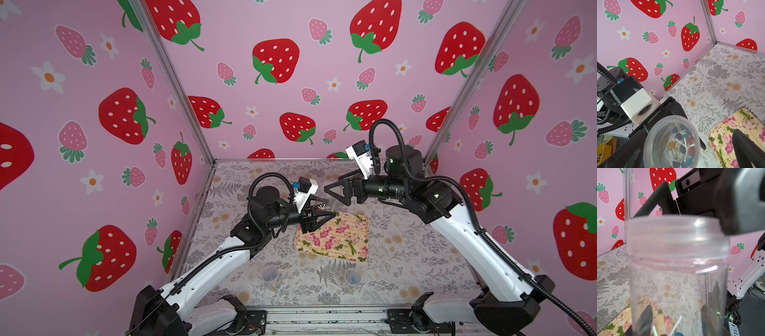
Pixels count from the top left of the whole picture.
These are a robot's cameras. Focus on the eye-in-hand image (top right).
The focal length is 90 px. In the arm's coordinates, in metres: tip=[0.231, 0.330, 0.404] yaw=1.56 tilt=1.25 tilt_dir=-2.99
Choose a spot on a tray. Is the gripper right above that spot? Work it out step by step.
Tray: at (748, 123)
Where the gripper would land: (699, 142)
Gap right in the picture ≈ 0.099 m
Gap up in the picture ≈ 0.125 m
Picture right, in the arm's axes = (cos(yaw), sin(yaw)) = (cos(1.56), sin(1.56)) = (0.011, 1.000)
Picture up, in the arm's axes = (-sin(yaw), cos(yaw)) = (-1.000, 0.011)
Move = gap right × picture right + gap up × picture up = 0.099 × (0.011, 1.000) + 0.125 × (-1.000, 0.011) = (-0.124, 0.100) m
New position = tip + move = (0.231, 0.330) + (-0.124, 0.100) = (0.107, 0.430) m
Length of the move = √((-0.124)² + 0.100²) = 0.159 m
Lined up (within 0.02 m)? 0.159 ≥ 0.02, so no
